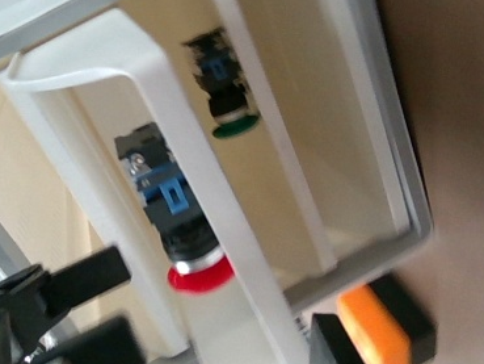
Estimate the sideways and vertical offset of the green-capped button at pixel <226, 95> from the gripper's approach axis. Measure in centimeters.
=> 3.6 cm to the right; 8.2 cm up
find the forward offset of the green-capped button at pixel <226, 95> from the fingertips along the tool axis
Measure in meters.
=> approximately 0.223 m
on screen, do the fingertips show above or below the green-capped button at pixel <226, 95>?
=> below
